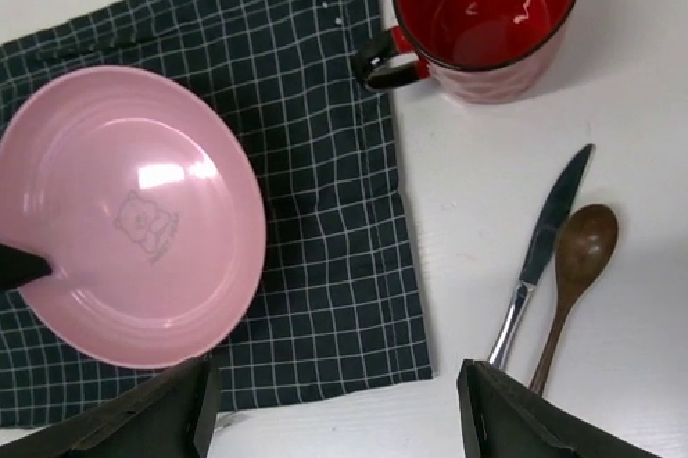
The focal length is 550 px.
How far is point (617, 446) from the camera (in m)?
0.087
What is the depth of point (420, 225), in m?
0.356
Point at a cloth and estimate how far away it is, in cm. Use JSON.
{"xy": [260, 42], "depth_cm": 36.7}
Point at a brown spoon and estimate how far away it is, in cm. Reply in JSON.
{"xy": [587, 236], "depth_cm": 31.5}
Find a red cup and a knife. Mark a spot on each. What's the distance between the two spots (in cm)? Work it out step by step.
Red cup: at (482, 31), depth ~ 32.7 cm
Knife: at (559, 201), depth ~ 33.1 cm
Offset across the image ~ 11.3 cm
Depth offset = 33.1 - 32.7 = 0.4 cm
Distance = sqrt(offset across the image**2 + depth offset**2) = sqrt(11.3**2 + 0.4**2) = 11.3 cm
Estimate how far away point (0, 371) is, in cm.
45.6
